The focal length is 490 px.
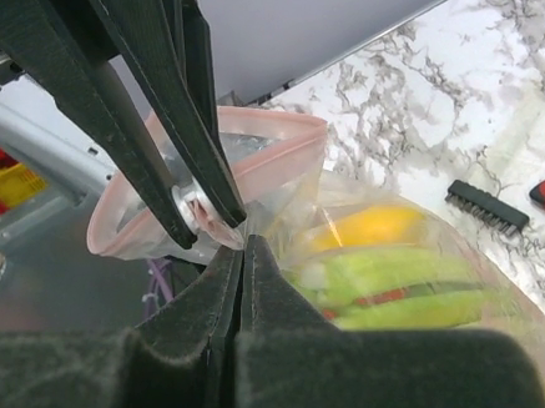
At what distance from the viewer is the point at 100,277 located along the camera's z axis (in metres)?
0.667

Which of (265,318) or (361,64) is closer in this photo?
(265,318)

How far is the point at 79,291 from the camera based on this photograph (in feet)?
2.207

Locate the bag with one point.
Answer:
(414, 267)

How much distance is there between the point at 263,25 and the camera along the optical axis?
676 mm

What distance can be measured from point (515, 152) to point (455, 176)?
0.193ft

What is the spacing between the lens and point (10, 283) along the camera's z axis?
0.765 m

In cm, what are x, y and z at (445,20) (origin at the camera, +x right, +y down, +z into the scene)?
(22.1, -23.4, 61.3)

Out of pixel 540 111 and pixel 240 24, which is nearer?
pixel 540 111

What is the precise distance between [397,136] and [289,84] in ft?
0.764

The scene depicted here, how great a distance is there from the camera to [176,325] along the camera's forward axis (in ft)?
0.270

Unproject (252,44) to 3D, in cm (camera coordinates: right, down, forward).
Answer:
(-2.9, -23.0, 69.4)

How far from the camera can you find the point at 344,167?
562 millimetres

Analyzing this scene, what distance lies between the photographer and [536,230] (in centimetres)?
41.8

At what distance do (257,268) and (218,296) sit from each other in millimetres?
18

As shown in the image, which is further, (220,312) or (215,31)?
(215,31)

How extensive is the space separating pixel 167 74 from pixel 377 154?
1.488ft

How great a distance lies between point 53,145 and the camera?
414 mm
